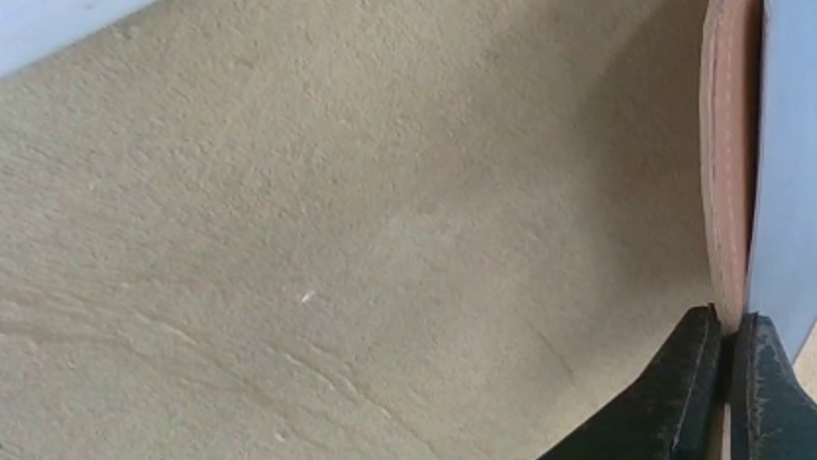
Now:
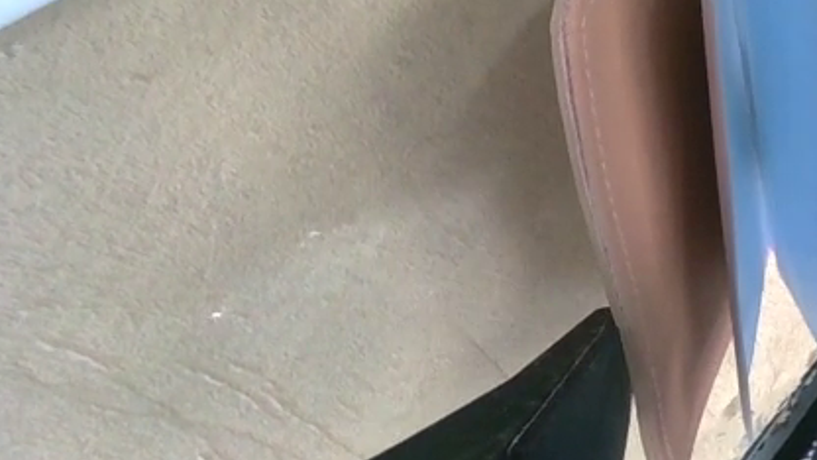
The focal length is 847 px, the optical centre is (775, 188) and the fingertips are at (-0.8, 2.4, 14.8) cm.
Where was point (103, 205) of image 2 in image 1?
[202, 185]
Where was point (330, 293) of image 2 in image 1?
[408, 281]
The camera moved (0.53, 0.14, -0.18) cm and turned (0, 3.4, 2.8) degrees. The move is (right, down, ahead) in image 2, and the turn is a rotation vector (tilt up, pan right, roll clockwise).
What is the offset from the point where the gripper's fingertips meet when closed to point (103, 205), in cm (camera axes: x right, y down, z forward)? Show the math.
In image 1: (202, 185)
Lens distortion: too large to triangulate
Estimated depth: about 13.1 cm
Right of the camera: about -10.6 cm
Down from the camera: about 0.3 cm
From the fingertips = (right, down, depth) - fingertips = (-10.6, 0.3, 13.1) - (-0.8, 2.4, 14.8) = (-9.8, -2.1, -1.7) cm
Between the fingers? no
